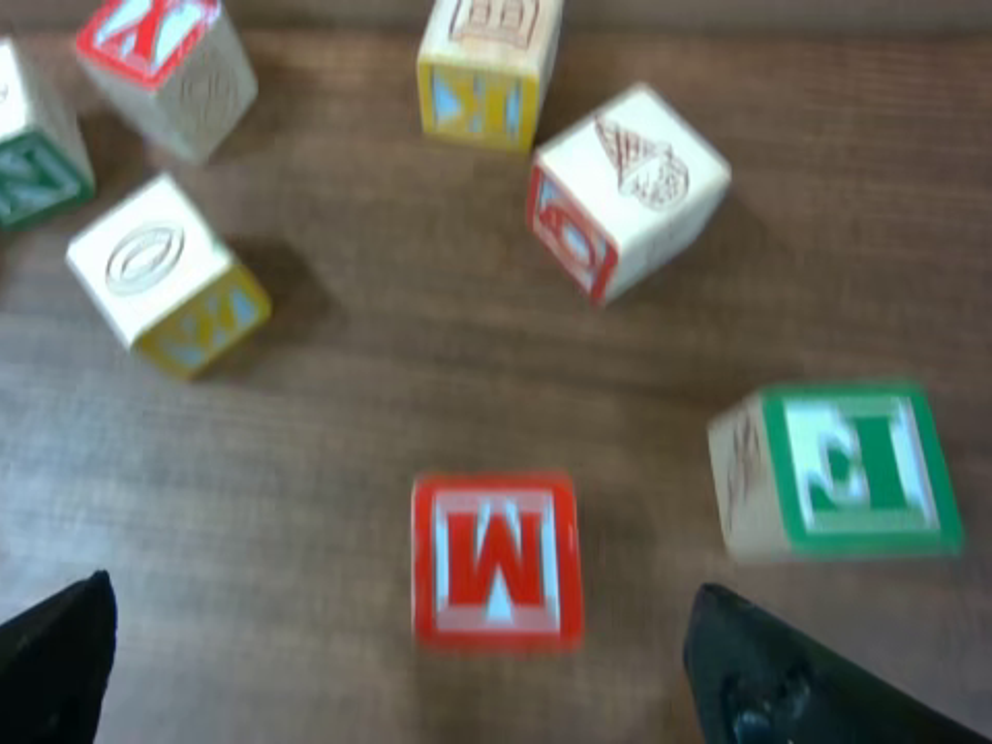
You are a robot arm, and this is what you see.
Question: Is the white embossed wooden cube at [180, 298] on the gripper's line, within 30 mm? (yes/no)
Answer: no

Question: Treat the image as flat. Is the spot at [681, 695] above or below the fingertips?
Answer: below

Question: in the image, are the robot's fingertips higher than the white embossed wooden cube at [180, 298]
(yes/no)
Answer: no

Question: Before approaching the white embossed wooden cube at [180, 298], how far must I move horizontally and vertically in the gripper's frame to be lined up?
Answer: left by 48 mm, then up by 25 mm

